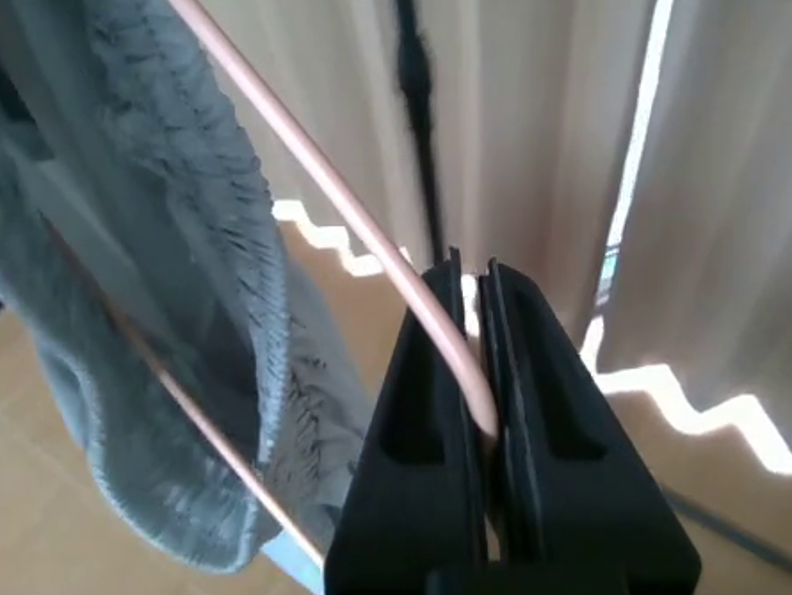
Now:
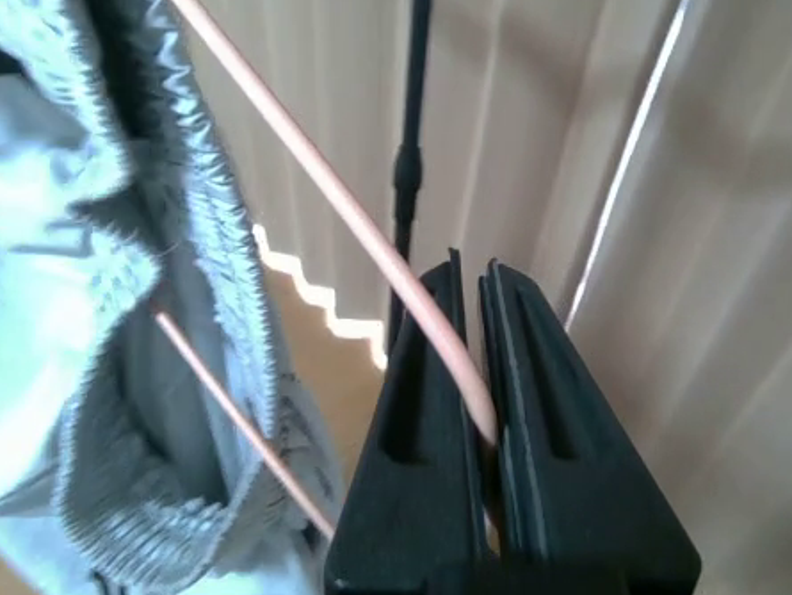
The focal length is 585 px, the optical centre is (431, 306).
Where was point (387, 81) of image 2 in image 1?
out of view
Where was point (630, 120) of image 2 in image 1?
out of view
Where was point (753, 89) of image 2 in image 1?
out of view
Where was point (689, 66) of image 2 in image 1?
out of view
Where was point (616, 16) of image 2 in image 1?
out of view
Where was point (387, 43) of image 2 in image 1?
out of view
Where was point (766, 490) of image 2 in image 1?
out of view
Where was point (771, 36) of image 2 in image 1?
out of view
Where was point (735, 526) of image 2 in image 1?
out of view
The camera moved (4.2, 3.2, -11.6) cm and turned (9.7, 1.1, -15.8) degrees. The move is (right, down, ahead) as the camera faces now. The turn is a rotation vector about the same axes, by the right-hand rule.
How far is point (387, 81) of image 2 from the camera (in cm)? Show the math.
In image 1: out of view, so can't triangulate
Depth ≈ 82.5 cm
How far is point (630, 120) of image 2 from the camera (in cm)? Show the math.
In image 1: out of view, so can't triangulate
Depth ≈ 64.2 cm
